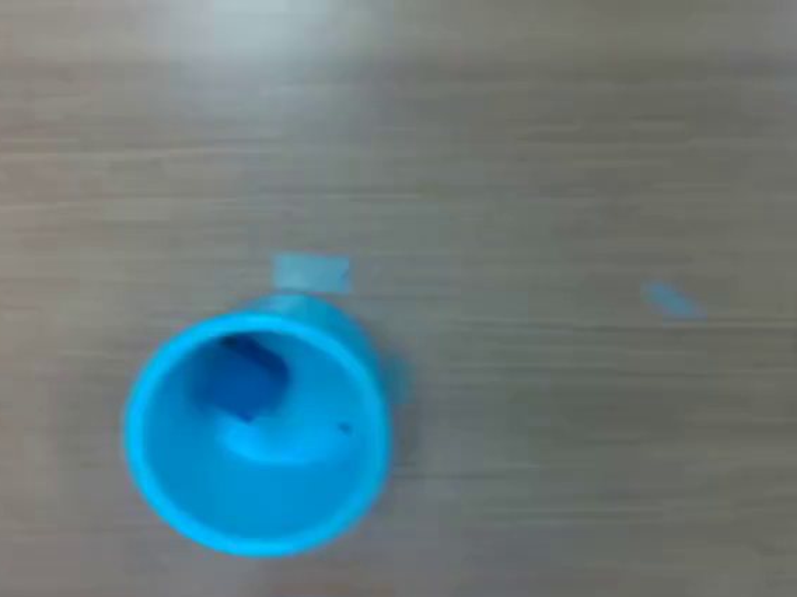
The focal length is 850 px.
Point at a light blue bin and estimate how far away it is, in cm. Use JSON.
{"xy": [258, 451], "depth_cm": 39.9}
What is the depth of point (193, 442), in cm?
37.5
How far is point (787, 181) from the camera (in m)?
0.364
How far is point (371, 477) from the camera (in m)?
0.327
